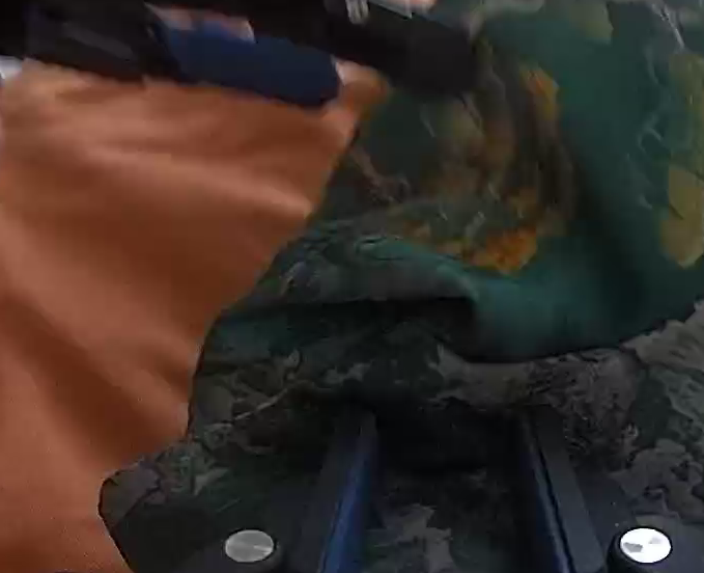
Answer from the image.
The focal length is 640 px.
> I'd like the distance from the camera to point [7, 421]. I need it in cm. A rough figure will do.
Approx. 22 centimetres.
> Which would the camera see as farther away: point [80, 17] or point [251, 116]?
Point [251, 116].
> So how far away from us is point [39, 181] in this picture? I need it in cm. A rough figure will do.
Approx. 33 centimetres.
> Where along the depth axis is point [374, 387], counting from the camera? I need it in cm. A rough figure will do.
Approx. 11 centimetres.
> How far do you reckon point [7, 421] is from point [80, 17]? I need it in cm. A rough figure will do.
Approx. 16 centimetres.
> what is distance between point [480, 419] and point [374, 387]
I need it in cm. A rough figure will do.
Approx. 2 centimetres.
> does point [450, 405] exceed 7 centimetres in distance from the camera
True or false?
True.
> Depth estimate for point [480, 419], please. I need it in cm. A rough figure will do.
Approx. 11 centimetres.
